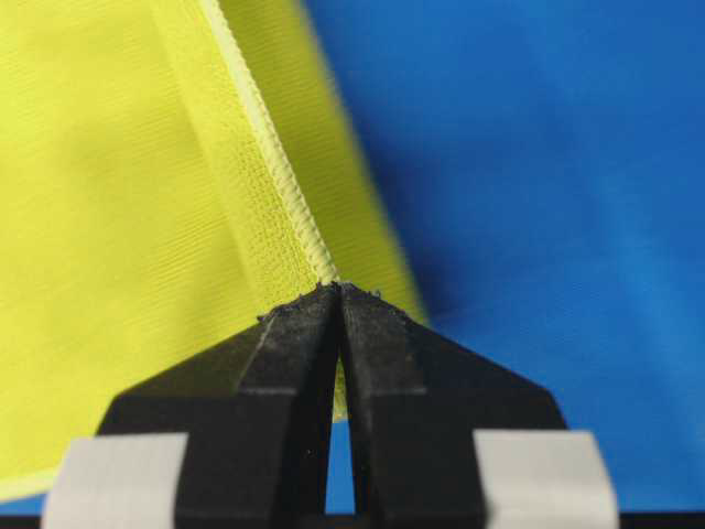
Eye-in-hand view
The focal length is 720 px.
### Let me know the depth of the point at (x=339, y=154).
229 mm

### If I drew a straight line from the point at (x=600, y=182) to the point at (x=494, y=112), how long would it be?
43 mm

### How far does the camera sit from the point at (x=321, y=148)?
228 mm

